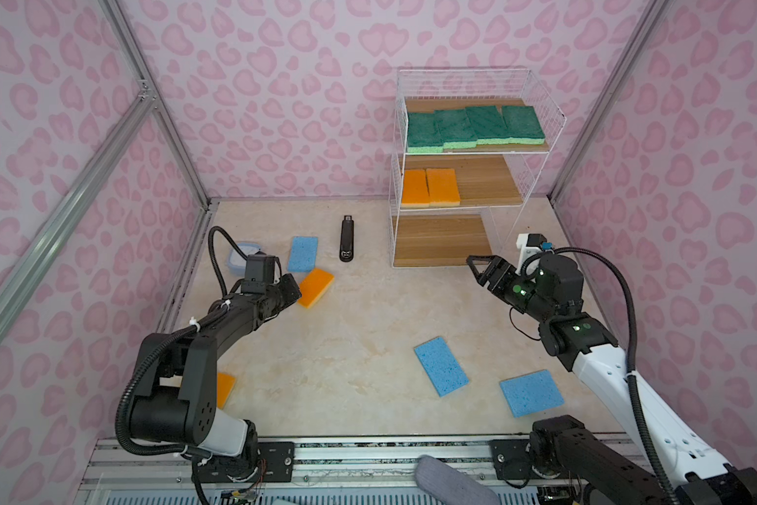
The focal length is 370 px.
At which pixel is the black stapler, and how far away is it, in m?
(346, 242), 1.074 m
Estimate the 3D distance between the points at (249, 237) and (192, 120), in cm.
36.9
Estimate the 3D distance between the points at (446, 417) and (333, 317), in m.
0.35
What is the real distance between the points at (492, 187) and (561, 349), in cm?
43.9
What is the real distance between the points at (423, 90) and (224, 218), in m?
0.73
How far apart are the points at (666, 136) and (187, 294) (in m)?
1.25
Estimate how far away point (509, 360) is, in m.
0.89
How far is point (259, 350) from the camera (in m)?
0.91
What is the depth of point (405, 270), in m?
1.05
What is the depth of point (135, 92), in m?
0.91
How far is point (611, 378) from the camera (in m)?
0.50
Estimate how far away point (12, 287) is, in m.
0.56
